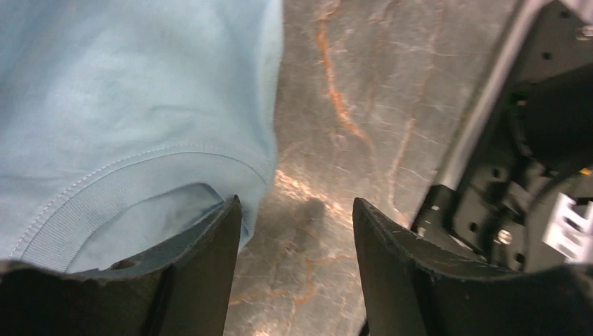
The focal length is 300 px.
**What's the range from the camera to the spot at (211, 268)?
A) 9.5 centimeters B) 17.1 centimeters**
A

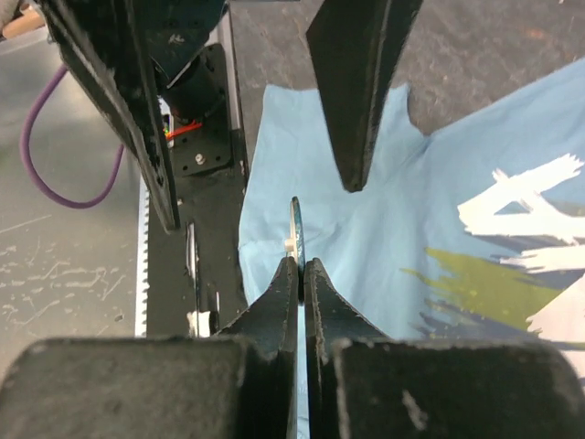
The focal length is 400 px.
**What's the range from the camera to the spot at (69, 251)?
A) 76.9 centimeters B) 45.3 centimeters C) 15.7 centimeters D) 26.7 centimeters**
B

